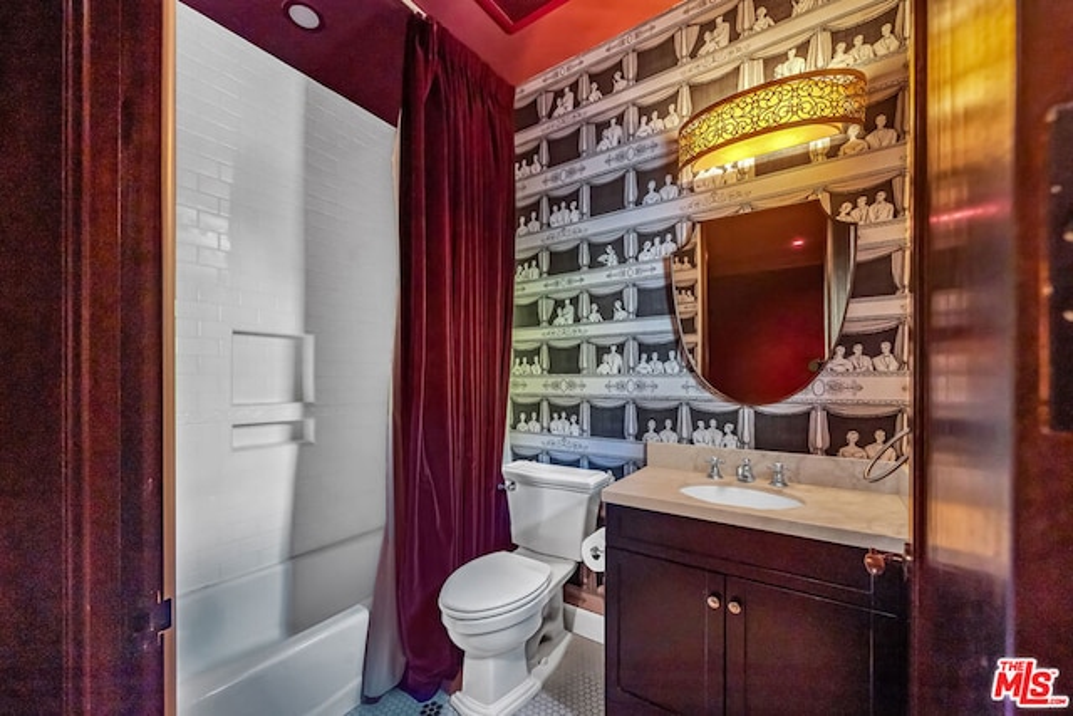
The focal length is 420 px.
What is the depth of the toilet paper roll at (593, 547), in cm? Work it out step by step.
Edges: (598, 528), (598, 573)
Real span: about 18.0 cm
Span in pixels = 573 - 528 = 45 px
Depth = focal length * real span / span in pixels = 420 * 18.0 / 45 = 168.0 cm
